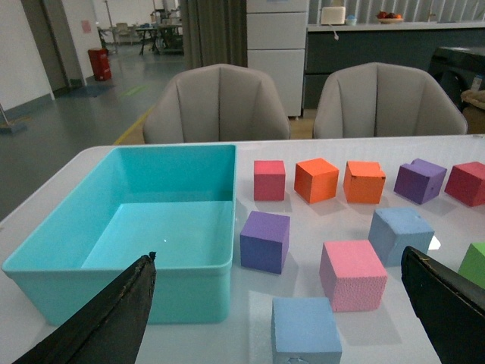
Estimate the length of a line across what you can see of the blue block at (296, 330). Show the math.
True span ≈ 6.2 cm
Edge pixels: (271, 330), (336, 330)
Span in the image = 336 - 271 = 65 px
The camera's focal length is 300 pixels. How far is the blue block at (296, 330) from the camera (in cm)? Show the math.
Distance = focal length * true span / span in the image = 300 * 6.2 / 65 = 28.6 cm
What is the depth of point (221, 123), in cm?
106.0
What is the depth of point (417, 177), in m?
0.555
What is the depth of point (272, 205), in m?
0.583
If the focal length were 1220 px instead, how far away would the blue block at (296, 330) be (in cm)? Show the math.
Distance = focal length * true span / span in the image = 1220 * 6.2 / 65 = 116.4 cm
